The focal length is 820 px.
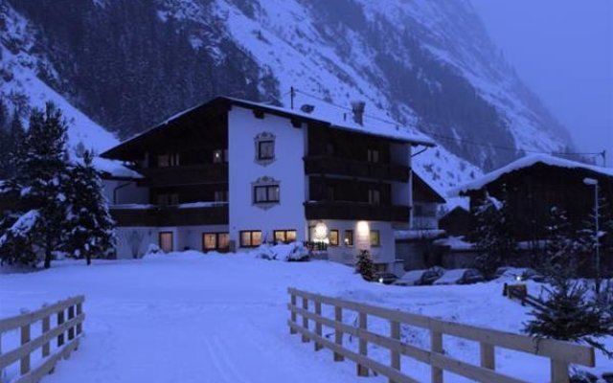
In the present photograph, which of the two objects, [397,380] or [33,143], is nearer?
[397,380]

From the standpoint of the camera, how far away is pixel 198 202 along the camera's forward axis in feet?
175

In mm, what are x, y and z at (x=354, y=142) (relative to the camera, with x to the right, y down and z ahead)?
(3222, -3286, 54562)

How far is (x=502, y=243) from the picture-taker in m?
49.6

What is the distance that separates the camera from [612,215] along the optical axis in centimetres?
5062

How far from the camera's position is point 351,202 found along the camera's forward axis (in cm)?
5206

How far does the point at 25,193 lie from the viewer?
39.4 metres

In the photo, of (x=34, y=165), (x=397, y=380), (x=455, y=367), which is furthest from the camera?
(x=34, y=165)

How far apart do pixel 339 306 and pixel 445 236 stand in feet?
216

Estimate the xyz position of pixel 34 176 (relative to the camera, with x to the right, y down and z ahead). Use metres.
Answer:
(-13.19, -0.72, 39.78)

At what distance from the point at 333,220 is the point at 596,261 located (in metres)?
16.6

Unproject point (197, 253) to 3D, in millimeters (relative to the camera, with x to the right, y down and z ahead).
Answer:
(-6002, 3411, 45219)

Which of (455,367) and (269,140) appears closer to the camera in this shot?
(455,367)

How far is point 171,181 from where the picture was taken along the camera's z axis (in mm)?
53844

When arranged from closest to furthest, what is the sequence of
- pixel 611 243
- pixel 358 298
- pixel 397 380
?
pixel 397 380, pixel 358 298, pixel 611 243

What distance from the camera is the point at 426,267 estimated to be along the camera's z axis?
7131 cm

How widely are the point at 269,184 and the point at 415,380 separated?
41.8 metres

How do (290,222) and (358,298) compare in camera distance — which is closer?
(358,298)

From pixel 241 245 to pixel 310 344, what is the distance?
35014mm

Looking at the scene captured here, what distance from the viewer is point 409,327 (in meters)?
20.8

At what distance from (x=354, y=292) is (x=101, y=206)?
56.6 feet

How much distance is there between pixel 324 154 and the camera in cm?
5112

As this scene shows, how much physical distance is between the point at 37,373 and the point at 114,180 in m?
45.0
